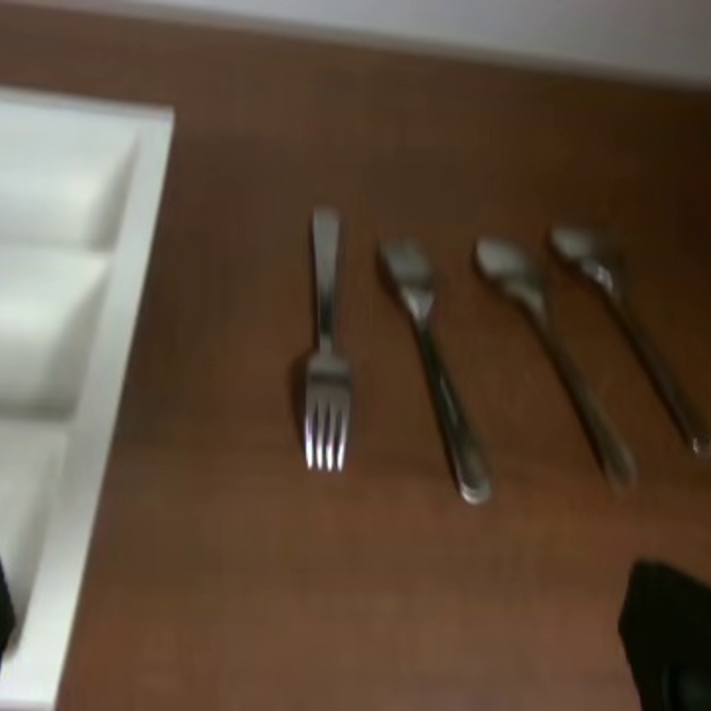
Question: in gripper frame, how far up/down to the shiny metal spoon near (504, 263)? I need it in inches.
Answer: Move 2.3 in down.

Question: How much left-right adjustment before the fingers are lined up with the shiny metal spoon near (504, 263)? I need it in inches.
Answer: Around 5.3 in right.

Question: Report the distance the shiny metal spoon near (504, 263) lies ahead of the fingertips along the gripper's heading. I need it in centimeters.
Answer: 36.4 cm in the pointing direction.

